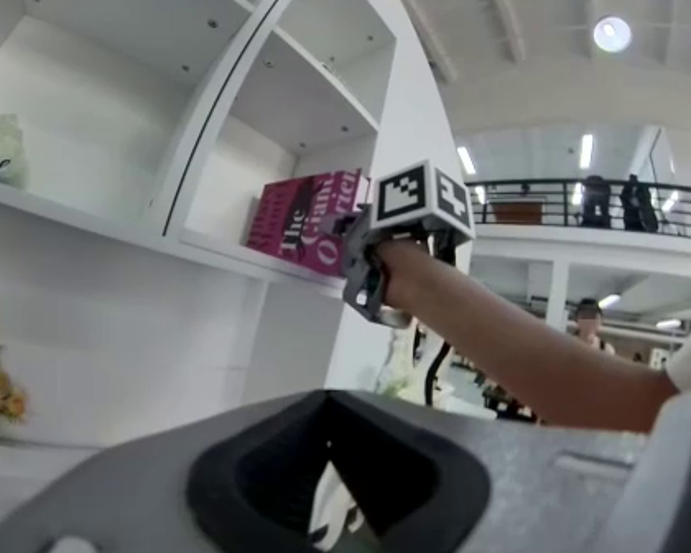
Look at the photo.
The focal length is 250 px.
> I need the actual distance from the book at (308, 218) to the spot at (282, 321), not the on-screen one. In inches, please. Just the number.
9.3
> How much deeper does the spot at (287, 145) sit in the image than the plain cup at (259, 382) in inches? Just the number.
Plain cup not found
> Looking at this photo, is the spot at (473, 302) farther from the camera than the spot at (528, 186)? Return a boolean.
False
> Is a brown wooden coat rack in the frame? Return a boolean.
False
